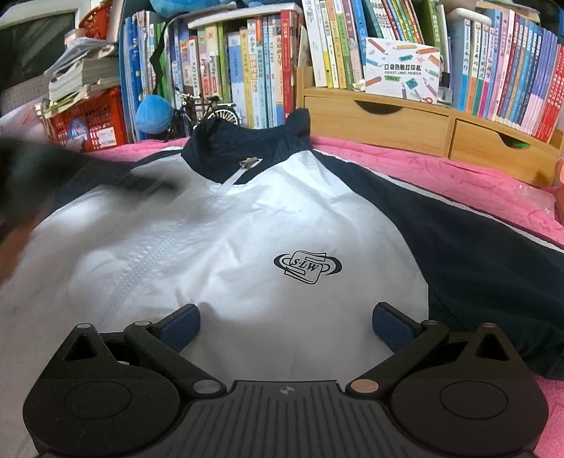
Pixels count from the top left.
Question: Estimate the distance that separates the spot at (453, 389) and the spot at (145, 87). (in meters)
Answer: 0.57

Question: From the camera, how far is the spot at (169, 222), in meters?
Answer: 0.22

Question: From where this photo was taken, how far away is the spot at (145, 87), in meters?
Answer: 0.42

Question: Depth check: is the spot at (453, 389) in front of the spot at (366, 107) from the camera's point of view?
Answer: Yes.

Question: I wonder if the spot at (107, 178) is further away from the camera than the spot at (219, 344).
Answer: Yes.

